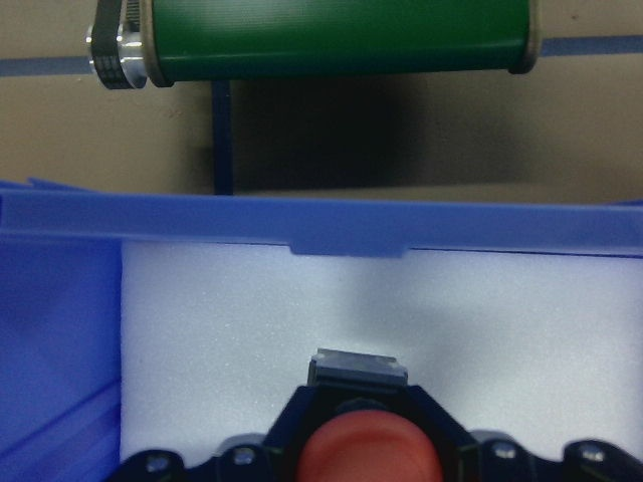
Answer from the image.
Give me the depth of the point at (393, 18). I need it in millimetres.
around 184 mm
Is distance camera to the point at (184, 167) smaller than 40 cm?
yes
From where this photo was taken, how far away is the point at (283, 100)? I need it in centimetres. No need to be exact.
around 26 cm
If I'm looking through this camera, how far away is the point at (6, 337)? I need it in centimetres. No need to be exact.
around 16 cm
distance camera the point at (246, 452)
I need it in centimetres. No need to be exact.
around 11 cm
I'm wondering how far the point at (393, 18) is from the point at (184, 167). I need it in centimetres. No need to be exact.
around 14 cm
